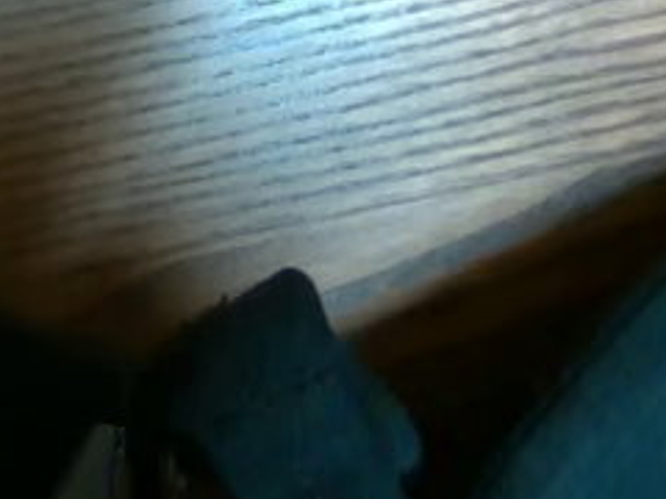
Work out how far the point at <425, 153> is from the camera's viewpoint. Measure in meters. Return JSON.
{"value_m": 0.207}

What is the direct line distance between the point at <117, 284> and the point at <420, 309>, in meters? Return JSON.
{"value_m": 0.069}

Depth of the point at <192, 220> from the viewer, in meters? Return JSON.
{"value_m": 0.200}

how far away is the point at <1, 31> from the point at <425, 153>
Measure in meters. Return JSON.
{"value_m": 0.097}

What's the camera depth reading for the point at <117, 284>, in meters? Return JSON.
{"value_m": 0.200}

